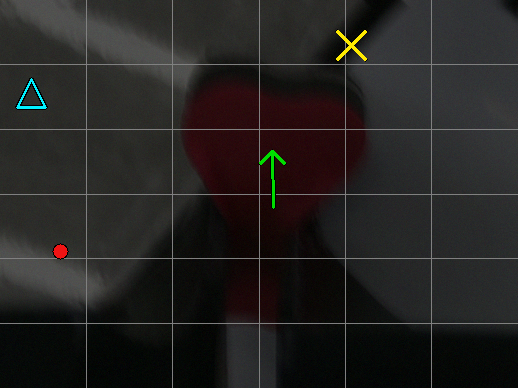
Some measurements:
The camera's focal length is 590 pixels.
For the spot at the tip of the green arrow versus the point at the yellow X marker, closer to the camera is the spot at the tip of the green arrow.
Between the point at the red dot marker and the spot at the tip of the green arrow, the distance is 0.163m.
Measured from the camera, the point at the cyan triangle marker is 0.245m away.
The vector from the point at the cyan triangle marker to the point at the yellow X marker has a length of 0.137m.
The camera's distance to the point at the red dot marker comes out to 0.253m.
